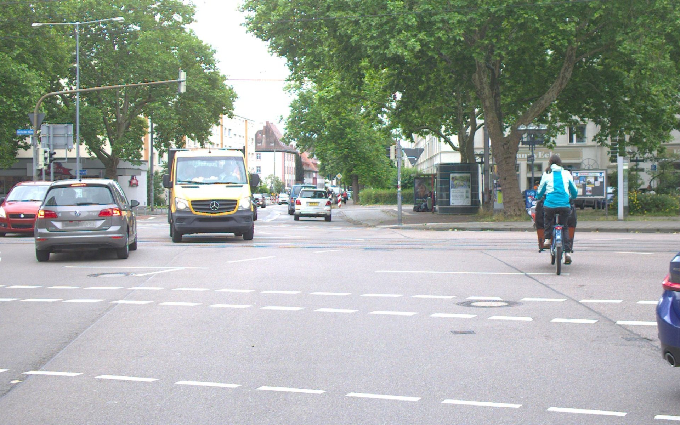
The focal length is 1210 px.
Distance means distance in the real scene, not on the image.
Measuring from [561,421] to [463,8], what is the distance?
38505 millimetres

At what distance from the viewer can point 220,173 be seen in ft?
104

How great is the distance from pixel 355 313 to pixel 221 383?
4.71m

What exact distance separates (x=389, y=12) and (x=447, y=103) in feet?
100

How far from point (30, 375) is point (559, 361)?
442cm

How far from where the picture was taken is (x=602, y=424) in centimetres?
782

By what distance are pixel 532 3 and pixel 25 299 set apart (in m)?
31.3

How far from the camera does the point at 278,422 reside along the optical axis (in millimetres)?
7895

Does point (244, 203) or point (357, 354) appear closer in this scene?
point (357, 354)

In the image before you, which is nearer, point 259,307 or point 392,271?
point 259,307

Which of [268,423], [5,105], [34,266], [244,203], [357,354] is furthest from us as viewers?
[5,105]

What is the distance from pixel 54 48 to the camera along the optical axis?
71.2 meters

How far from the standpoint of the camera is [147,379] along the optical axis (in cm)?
955

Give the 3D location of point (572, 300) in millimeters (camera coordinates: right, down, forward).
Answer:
(2904, 1137, 14999)

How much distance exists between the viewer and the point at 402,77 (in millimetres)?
65192

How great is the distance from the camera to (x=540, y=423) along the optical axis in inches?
312

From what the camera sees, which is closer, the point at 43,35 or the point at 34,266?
the point at 34,266

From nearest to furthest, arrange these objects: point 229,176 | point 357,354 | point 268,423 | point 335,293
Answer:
point 268,423 < point 357,354 < point 335,293 < point 229,176

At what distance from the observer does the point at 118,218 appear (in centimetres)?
2288

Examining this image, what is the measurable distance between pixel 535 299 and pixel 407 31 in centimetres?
3040

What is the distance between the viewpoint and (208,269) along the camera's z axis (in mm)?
20580

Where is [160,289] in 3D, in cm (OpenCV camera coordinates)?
(-251, 114, 1719)

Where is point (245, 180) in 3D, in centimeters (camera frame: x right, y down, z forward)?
(-227, -68, 2975)
